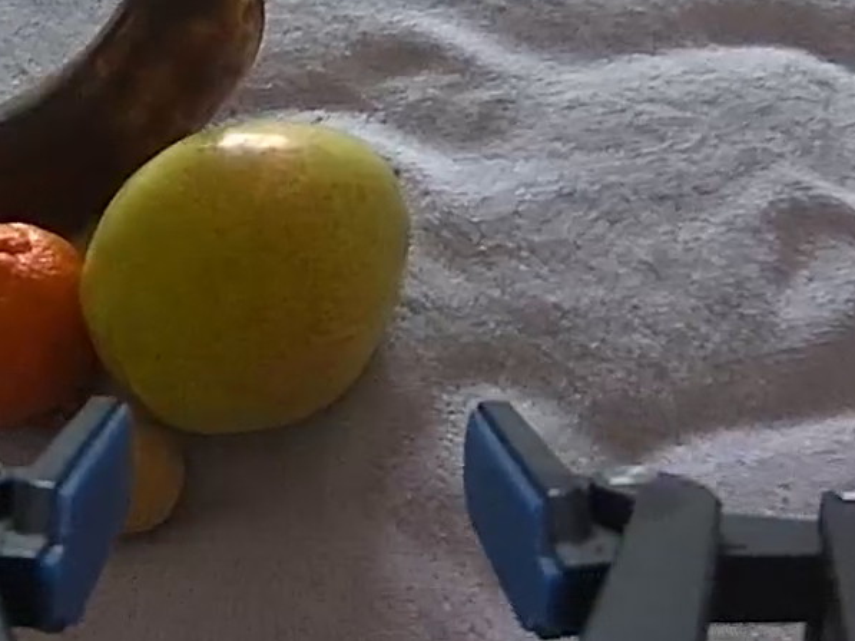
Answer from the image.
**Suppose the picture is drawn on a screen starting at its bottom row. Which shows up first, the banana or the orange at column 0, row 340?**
the orange

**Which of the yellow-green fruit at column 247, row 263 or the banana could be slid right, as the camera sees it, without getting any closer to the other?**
the yellow-green fruit

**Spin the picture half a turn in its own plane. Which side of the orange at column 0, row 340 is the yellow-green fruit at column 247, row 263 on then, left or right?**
left

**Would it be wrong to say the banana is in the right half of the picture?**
yes

